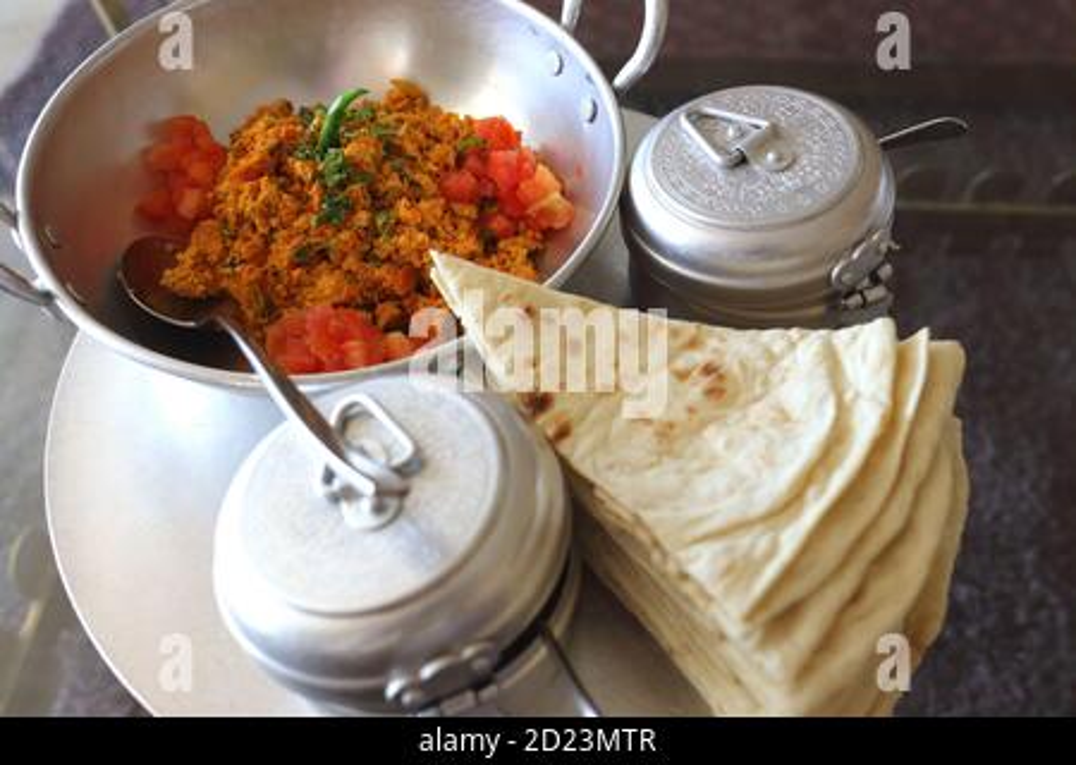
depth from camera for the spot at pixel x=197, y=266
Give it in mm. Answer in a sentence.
The range from the camera to the spot at pixel x=197, y=266 is 615 millimetres.
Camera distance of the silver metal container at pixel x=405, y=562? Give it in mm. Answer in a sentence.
The picture puts the silver metal container at pixel x=405, y=562 at a depth of 449 millimetres.
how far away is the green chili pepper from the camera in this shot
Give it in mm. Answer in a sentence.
The depth of the green chili pepper is 629 millimetres.
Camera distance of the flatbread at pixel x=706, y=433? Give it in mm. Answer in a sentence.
Judging by eye, the flatbread at pixel x=706, y=433 is 484 millimetres from the camera.
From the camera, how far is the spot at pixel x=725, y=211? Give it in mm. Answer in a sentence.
The camera is separated from the spot at pixel x=725, y=211 by 545 millimetres.
